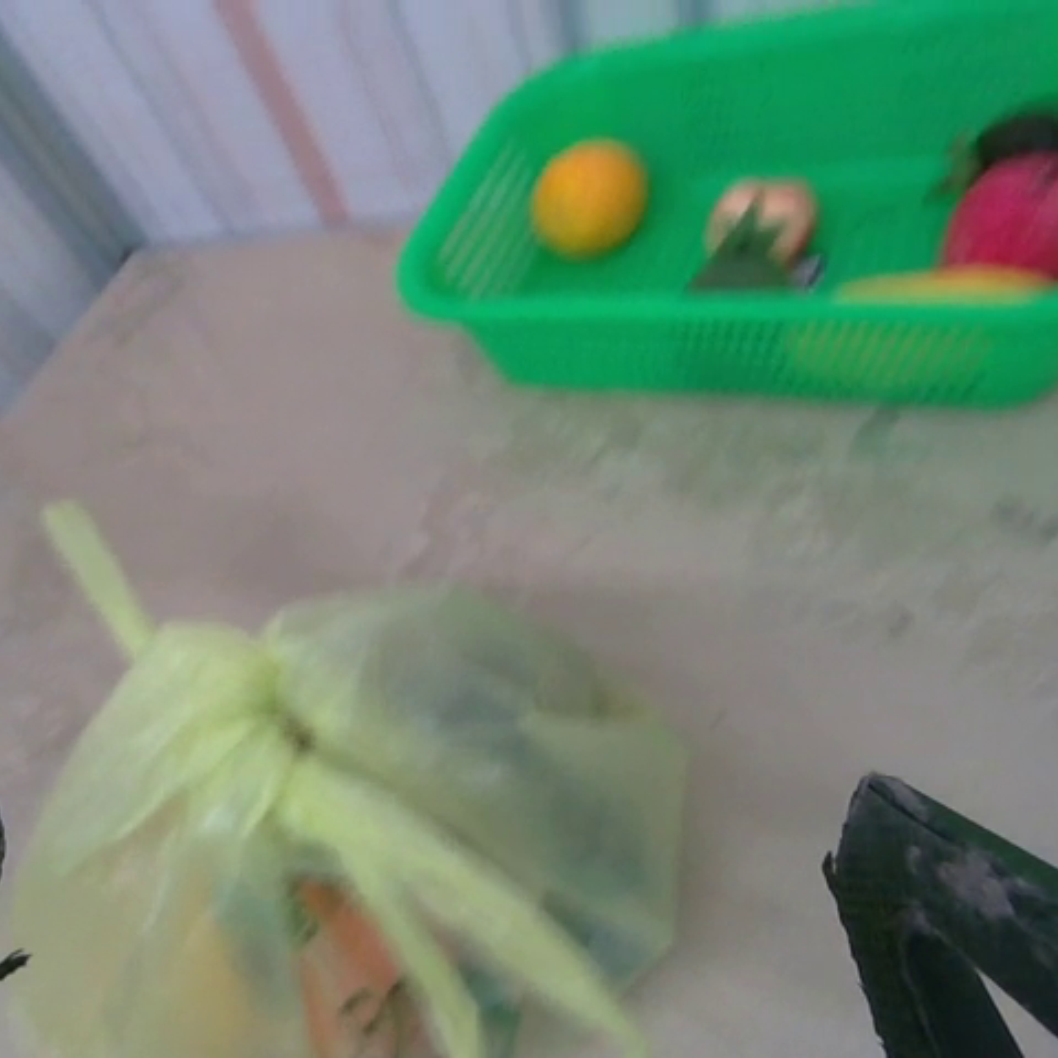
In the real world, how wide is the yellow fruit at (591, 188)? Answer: roughly 0.075 meters
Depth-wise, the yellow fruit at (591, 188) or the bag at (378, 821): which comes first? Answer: The nearer one is the bag.
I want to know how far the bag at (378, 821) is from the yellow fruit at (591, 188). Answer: 0.450 meters or so.
